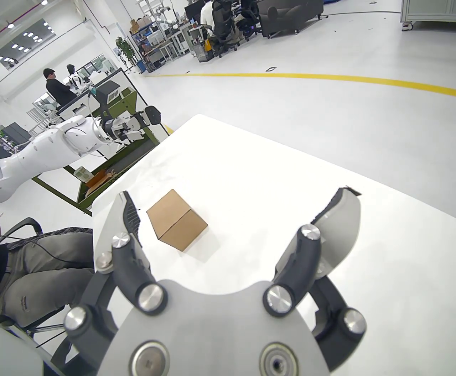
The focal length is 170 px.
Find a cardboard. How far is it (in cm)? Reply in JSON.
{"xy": [176, 225], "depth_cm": 33.1}
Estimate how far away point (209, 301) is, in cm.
5.7
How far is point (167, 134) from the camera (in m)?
2.028
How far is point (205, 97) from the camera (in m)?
2.466
